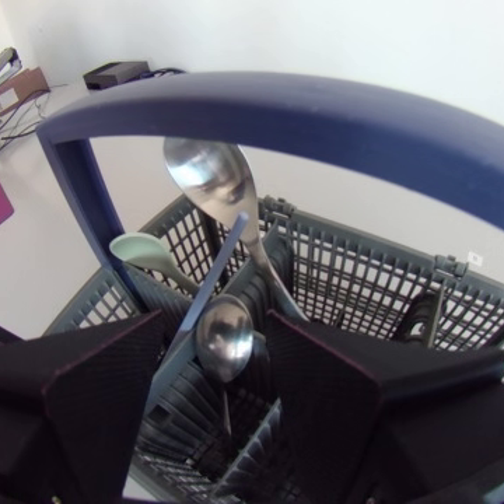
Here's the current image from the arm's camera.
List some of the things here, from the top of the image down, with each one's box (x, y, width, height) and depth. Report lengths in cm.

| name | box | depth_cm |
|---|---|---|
| metal spoon | [164, 137, 144, 184] | 16.0 |
| metal spoon | [109, 232, 90, 63] | 15.9 |
| metal spoon | [195, 294, 58, 147] | 12.8 |

